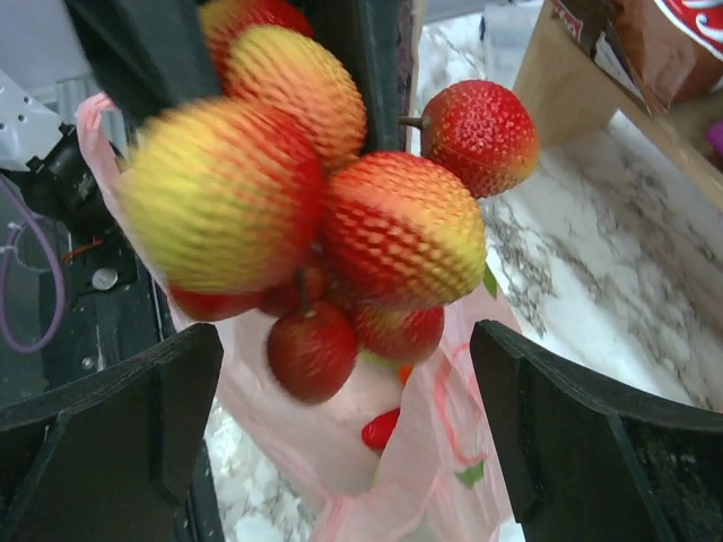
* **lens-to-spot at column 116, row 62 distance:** 0.120 m
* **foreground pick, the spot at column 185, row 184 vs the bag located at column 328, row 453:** The spot at column 185, row 184
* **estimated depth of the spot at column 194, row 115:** 0.077 m
